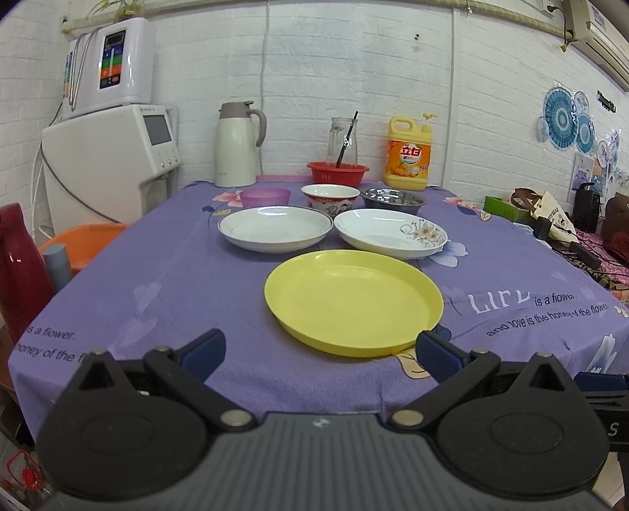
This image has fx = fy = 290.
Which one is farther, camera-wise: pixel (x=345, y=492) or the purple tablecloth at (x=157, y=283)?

the purple tablecloth at (x=157, y=283)

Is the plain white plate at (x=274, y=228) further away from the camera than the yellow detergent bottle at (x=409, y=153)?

nope

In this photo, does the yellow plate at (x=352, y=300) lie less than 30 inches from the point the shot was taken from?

yep

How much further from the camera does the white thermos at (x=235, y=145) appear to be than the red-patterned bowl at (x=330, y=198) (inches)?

9.8 inches

